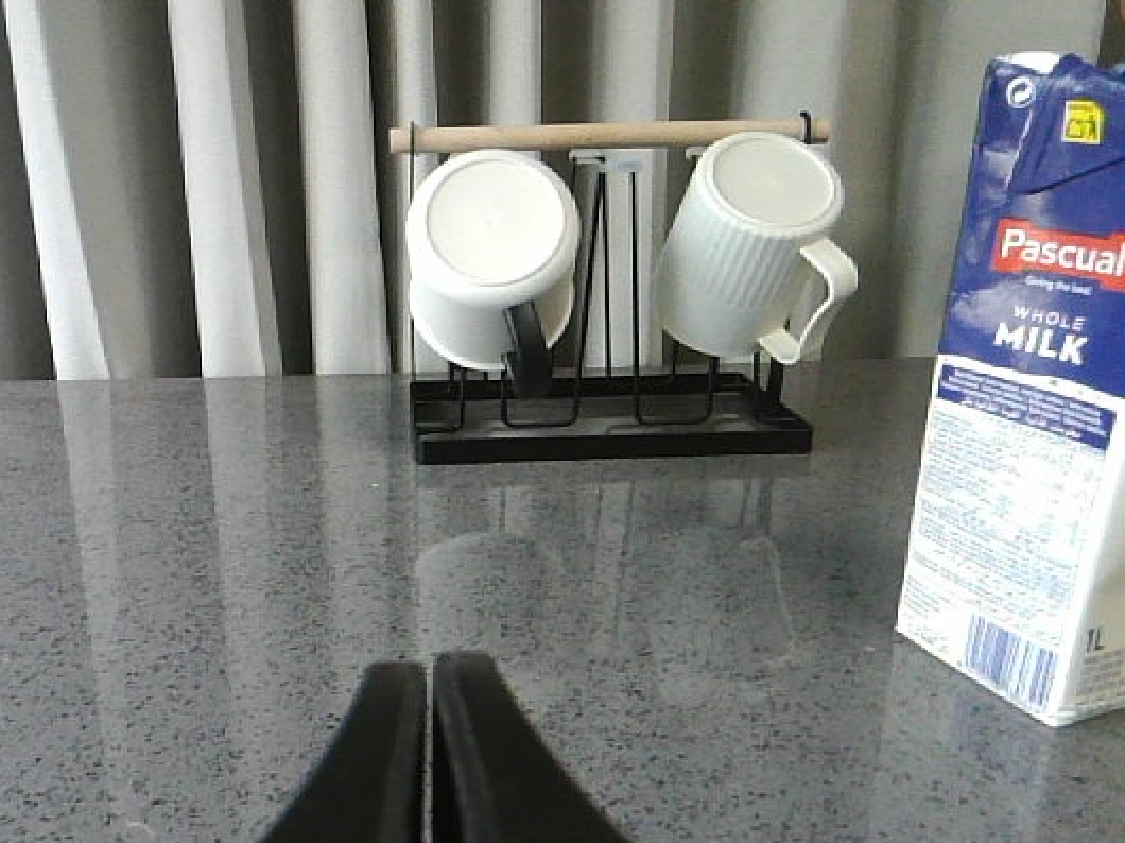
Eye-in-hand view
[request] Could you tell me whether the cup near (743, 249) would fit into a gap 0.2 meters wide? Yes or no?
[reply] yes
